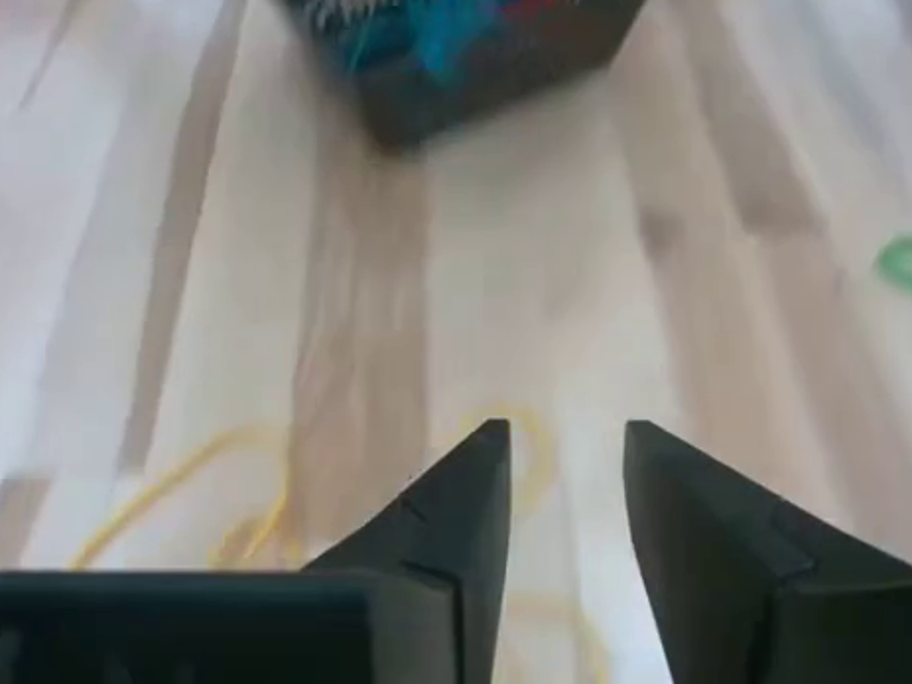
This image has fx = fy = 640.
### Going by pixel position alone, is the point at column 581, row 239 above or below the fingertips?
Above.

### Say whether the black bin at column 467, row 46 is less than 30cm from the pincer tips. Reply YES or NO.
YES.

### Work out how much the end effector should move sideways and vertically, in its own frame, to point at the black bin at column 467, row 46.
Left: 2.7cm and up: 7.3cm.

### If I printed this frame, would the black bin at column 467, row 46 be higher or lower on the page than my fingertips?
Higher.

